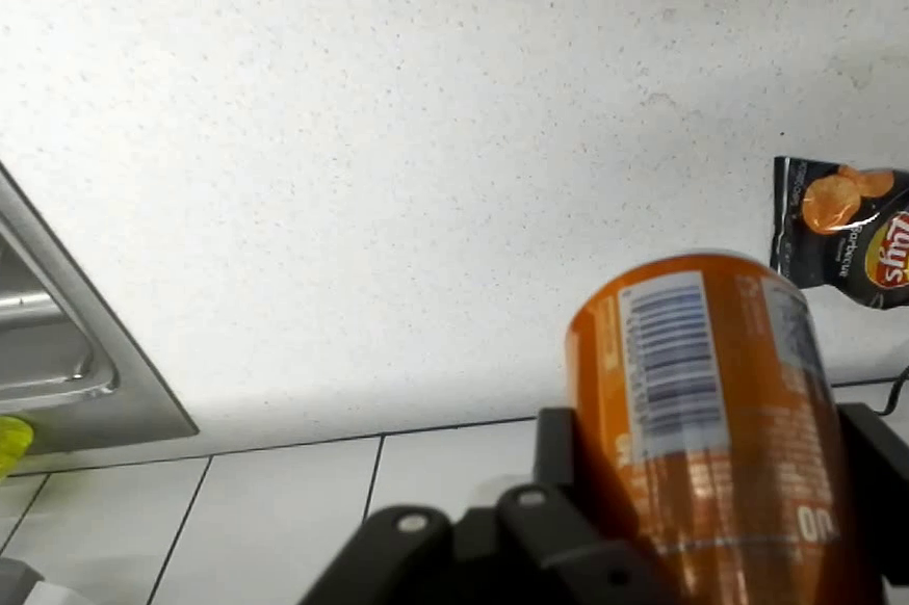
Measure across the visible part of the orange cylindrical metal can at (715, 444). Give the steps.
Physical size ~ 4.7 cm
Opposite edges: (592, 474), (833, 416)
Size in pixels = sqrt((833 - 592)**2 + (474 - 416)**2) = 248 px
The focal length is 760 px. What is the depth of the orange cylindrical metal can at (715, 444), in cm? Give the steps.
Distance from the camera = focal length * physical size / size in pixels = 760 * 4.7 / 248 = 14.4 cm
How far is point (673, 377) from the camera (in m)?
0.143
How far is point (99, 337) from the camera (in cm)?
73.6
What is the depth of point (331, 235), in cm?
65.4
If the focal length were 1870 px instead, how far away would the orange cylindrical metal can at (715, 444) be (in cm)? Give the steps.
Distance from the camera = focal length * physical size / size in pixels = 1870 * 4.7 / 248 = 35.4 cm
